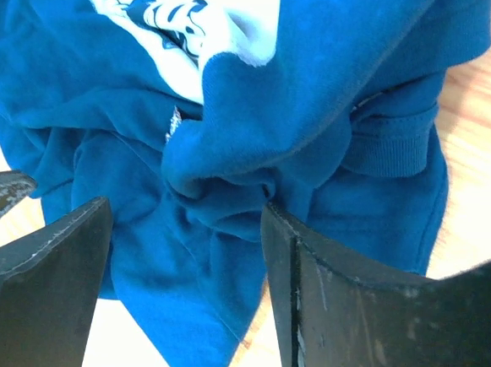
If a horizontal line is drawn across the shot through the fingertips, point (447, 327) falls below it.
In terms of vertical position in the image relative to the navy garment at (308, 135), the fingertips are further down.
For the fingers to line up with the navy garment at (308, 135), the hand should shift 0.037 metres right.
